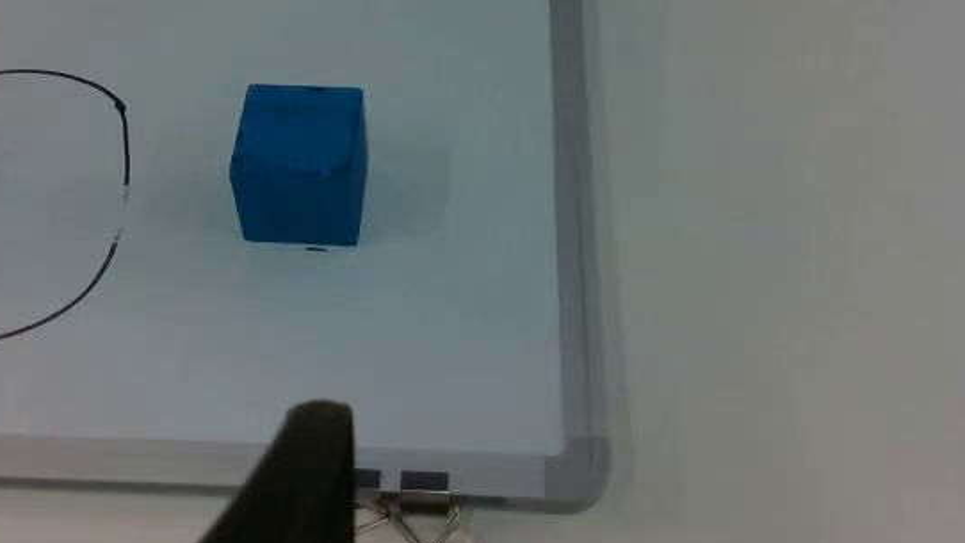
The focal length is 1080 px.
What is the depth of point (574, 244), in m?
0.474
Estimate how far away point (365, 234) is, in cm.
48.1
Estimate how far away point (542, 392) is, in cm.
42.7
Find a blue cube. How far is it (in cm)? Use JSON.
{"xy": [298, 173], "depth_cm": 43.8}
